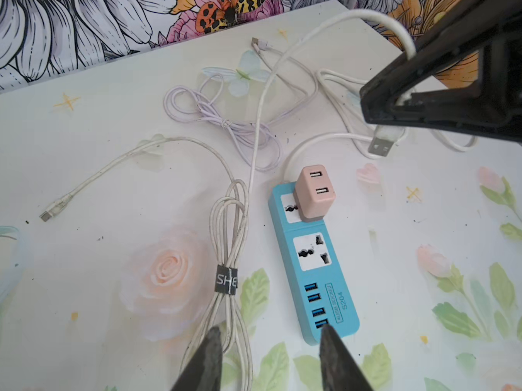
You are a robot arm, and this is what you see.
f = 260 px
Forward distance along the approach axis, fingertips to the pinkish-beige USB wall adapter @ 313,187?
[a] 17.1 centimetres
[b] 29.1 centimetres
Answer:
[a]
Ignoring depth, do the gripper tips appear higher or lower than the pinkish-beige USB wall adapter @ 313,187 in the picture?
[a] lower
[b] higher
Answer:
[a]
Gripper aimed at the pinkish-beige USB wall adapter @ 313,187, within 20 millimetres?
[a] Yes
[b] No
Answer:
[b]
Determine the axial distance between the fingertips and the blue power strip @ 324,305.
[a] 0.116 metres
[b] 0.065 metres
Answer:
[a]
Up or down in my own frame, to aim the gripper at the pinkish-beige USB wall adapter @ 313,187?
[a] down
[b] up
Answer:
[a]
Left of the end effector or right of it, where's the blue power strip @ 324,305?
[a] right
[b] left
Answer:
[a]
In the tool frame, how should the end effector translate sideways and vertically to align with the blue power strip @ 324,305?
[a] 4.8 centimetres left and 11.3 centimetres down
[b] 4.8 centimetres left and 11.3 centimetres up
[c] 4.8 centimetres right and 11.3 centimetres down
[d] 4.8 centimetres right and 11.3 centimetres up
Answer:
[c]
